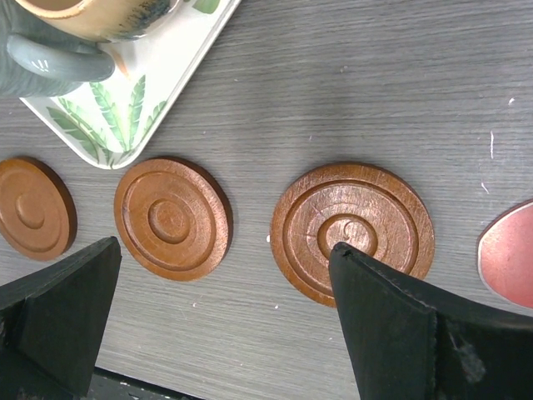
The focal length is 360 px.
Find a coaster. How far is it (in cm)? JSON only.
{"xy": [350, 203], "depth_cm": 24.2}
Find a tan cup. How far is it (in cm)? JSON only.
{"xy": [97, 20], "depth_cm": 18.5}
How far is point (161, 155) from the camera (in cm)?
29.5
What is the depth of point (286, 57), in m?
0.236
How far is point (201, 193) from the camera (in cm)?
28.3
